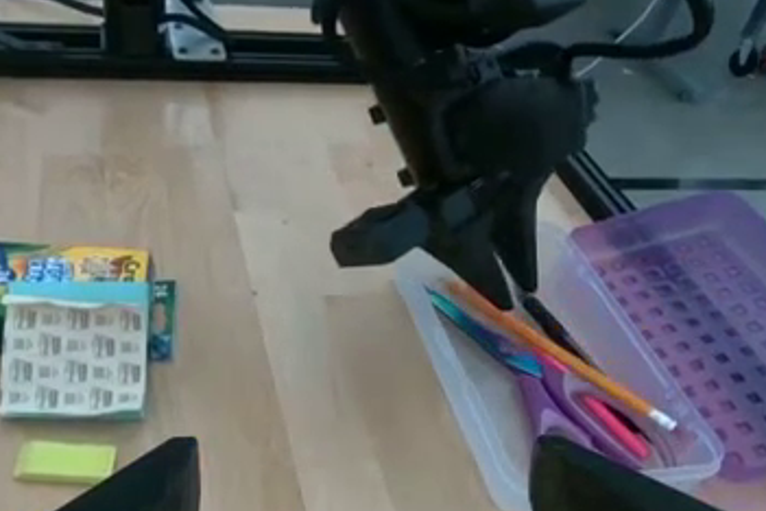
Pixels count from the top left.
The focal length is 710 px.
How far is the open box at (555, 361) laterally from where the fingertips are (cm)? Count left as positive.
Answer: -15.1
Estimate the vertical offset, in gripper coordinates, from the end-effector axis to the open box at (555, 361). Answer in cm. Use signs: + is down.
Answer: 11.1
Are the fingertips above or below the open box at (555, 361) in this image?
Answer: below
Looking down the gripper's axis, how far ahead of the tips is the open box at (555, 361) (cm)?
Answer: 31.5
